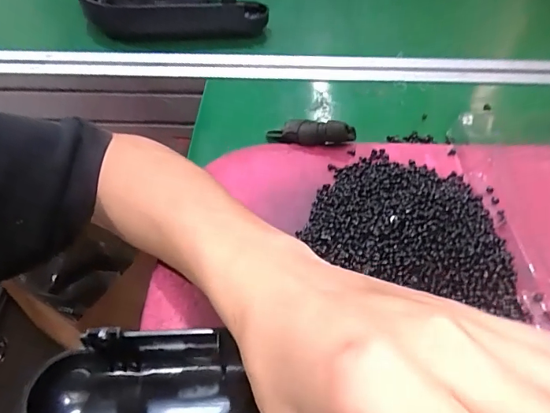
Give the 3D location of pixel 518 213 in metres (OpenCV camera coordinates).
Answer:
(0.169, 0.005, 0.309)

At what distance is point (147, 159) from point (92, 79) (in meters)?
0.223

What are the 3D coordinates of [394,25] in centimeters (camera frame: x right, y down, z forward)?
(28.7, -43.5, 107.0)

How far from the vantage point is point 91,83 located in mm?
464

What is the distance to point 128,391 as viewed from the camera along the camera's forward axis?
228 mm

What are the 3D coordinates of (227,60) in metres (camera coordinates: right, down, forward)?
(-0.050, -0.153, 0.465)

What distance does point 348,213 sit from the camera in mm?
298

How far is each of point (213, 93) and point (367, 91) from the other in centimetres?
15.3

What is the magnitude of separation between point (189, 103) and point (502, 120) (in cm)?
29.8

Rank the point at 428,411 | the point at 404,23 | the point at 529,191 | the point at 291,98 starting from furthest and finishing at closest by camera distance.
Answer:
the point at 404,23
the point at 291,98
the point at 529,191
the point at 428,411

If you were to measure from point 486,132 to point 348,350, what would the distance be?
1.028ft

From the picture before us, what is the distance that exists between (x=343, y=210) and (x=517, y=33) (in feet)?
3.675

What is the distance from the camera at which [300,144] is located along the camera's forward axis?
1.189ft

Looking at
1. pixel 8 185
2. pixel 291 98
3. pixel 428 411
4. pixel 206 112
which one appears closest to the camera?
pixel 428 411

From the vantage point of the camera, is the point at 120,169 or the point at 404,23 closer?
the point at 120,169

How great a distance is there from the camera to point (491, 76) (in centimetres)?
44.0

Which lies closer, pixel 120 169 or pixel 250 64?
pixel 120 169

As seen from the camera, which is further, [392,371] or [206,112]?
[206,112]

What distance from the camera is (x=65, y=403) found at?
8.49 inches

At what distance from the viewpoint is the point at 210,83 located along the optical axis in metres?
0.441

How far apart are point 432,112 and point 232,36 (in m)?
0.235

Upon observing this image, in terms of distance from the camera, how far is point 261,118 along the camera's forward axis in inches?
17.78

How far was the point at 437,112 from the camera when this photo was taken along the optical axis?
1.284 ft
